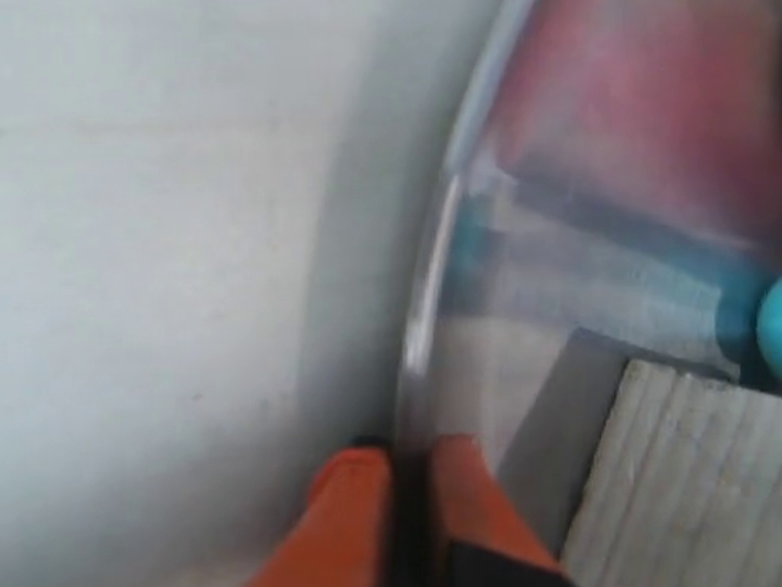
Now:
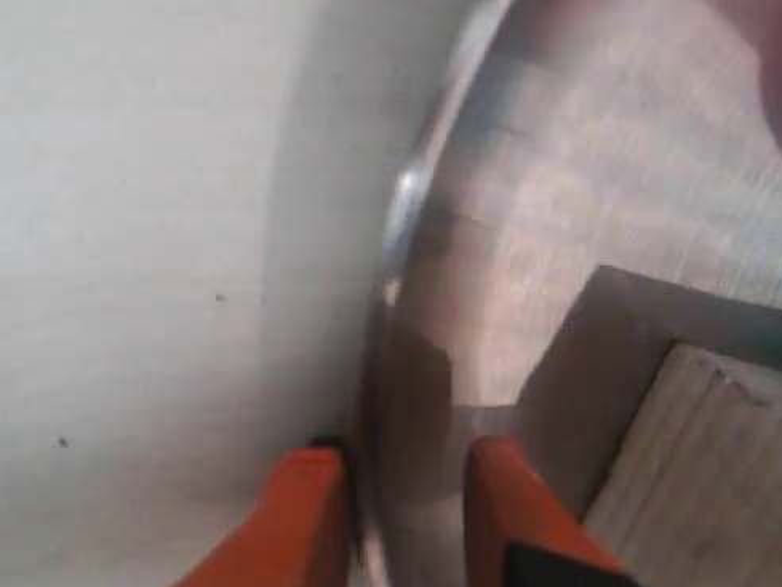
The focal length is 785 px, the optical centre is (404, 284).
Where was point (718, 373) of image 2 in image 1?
moved
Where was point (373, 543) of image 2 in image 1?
moved
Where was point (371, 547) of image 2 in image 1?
moved
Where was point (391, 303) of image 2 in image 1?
moved
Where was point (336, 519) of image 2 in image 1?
on the gripper
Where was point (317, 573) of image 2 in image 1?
on the gripper
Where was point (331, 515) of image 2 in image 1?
on the gripper
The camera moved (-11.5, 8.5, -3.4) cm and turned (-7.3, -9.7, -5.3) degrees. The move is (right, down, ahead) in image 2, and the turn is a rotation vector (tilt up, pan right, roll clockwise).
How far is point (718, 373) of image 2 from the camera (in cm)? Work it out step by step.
Same point in image 1: it moved, so can't triangulate
Depth by eye ≈ 11.9 cm
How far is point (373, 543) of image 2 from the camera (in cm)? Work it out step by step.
Same point in image 1: it moved, so can't triangulate
Depth by eye ≈ 11.8 cm
